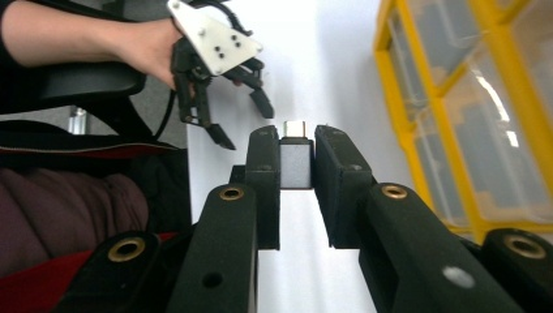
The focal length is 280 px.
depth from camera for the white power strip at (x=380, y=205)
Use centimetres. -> not in the image
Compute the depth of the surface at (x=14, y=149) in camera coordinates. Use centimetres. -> 35.9
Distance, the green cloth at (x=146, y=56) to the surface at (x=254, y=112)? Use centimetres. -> not found
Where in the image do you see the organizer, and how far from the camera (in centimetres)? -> (x=393, y=110), 36.5 centimeters
